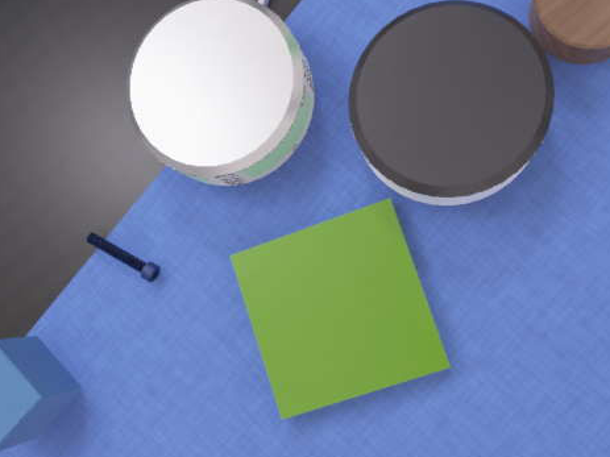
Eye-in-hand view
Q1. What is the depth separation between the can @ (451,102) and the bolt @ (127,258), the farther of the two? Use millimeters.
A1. About 50 millimetres

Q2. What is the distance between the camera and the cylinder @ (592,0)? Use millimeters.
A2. About 290 millimetres

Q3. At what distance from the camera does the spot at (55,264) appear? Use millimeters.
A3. About 350 millimetres

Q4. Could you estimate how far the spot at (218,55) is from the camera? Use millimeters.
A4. About 306 millimetres

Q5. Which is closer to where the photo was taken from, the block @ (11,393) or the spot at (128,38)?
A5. The block @ (11,393)

